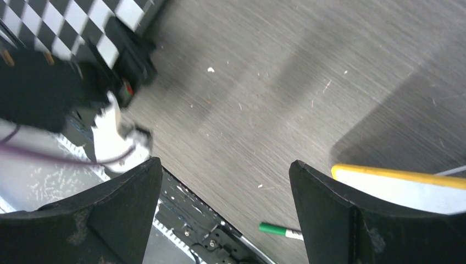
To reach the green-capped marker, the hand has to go right.
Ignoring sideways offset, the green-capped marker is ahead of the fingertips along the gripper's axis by 4 centimeters.
